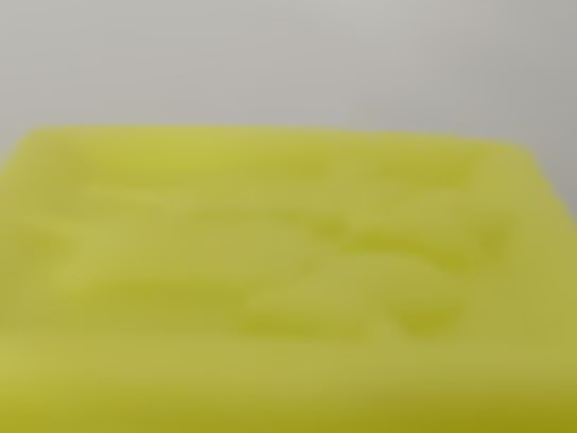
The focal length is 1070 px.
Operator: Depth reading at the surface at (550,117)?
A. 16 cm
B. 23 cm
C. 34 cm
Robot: B.
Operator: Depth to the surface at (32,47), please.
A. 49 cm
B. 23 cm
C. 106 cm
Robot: B.
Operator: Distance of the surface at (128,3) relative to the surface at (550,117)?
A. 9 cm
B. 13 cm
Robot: A.
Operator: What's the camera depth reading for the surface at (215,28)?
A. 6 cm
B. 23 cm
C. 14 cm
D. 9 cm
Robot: B.
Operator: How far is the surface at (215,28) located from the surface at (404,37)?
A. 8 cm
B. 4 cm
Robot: B.
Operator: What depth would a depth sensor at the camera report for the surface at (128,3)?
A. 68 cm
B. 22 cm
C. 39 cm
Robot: B.
